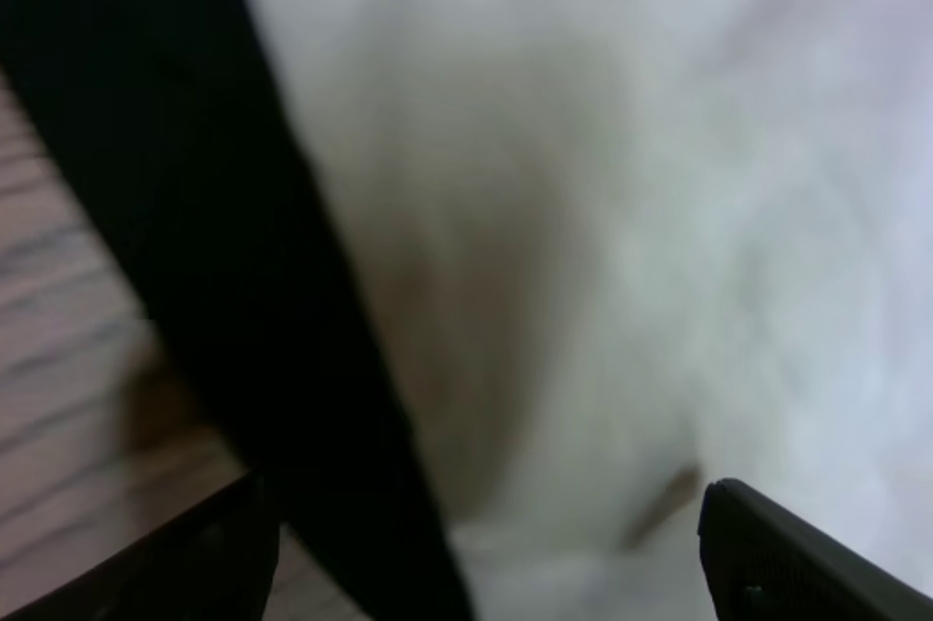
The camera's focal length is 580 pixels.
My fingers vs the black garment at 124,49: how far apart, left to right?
6.8 centimeters to the left
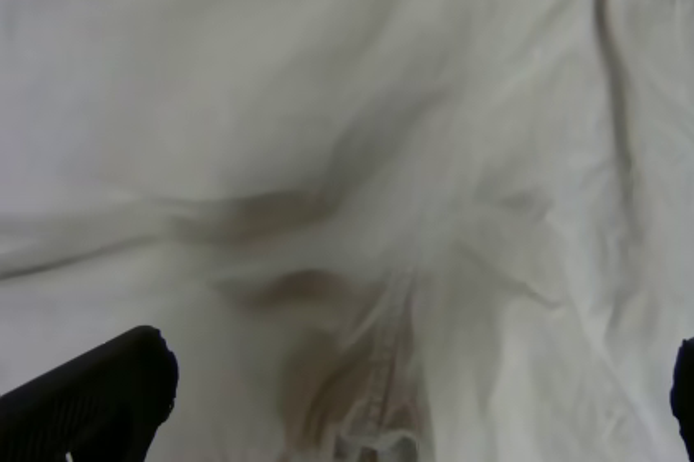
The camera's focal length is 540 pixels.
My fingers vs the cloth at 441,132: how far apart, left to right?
1.0 centimeters to the right
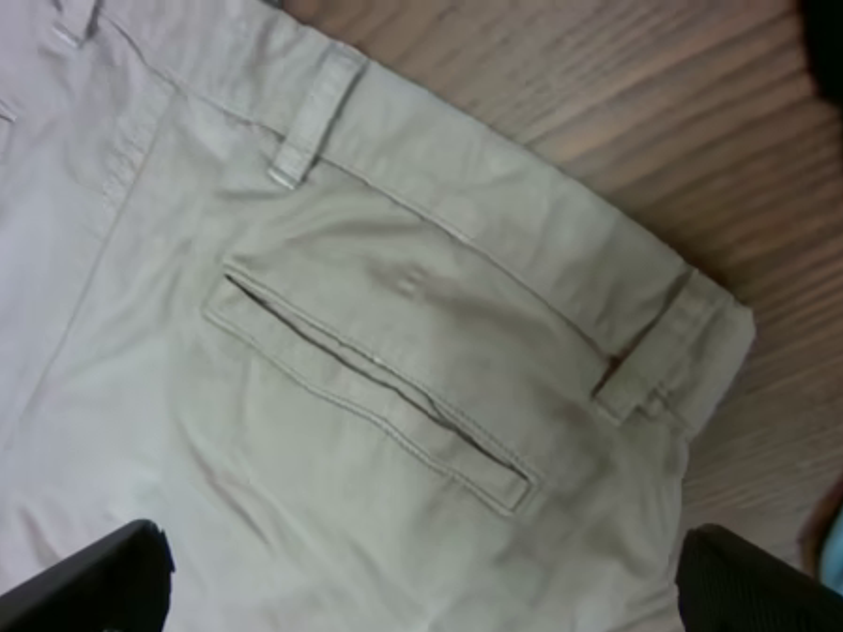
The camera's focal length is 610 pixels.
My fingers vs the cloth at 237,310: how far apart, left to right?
7.8 centimeters to the left
